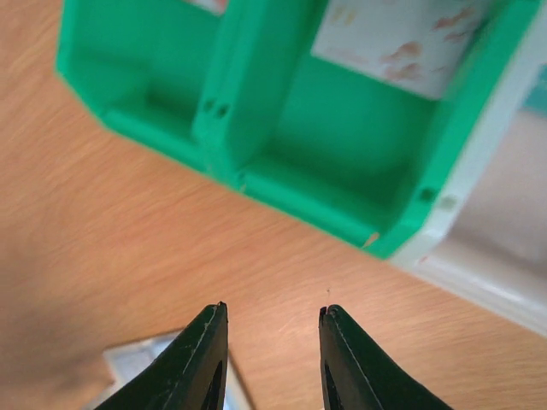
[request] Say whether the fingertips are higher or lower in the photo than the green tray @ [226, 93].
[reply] lower
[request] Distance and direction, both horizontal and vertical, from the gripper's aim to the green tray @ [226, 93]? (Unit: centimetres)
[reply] left by 2.5 cm / up by 4.7 cm
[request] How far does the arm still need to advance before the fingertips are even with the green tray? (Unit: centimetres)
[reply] about 11.3 cm
